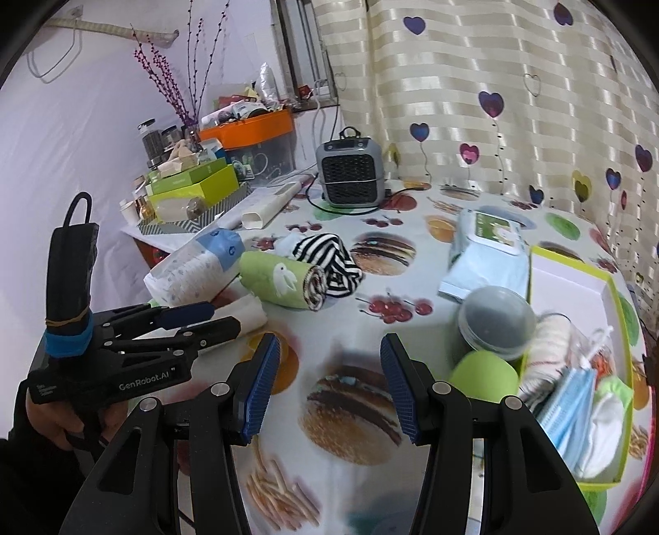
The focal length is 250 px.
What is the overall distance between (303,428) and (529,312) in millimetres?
210

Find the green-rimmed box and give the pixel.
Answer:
(575, 289)

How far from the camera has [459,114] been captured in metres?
0.43

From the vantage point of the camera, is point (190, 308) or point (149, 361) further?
point (190, 308)

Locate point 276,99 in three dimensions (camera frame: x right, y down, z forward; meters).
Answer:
(-0.158, -0.542, 0.631)

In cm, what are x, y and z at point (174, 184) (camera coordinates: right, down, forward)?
(-40.8, -24.5, 55.5)

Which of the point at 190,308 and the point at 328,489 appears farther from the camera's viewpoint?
the point at 190,308

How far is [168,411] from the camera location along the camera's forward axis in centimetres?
6.3

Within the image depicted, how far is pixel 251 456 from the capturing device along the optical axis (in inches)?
6.44

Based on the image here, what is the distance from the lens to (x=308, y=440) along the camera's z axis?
173 millimetres

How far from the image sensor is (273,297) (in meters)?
0.29

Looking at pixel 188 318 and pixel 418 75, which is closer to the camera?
pixel 188 318

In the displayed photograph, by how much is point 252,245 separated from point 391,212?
25.4cm

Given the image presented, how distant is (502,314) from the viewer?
16.6cm

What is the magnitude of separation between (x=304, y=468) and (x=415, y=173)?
0.62m

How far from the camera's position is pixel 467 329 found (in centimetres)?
16.7

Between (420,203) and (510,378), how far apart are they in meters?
0.40

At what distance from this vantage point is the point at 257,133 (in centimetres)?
59.5
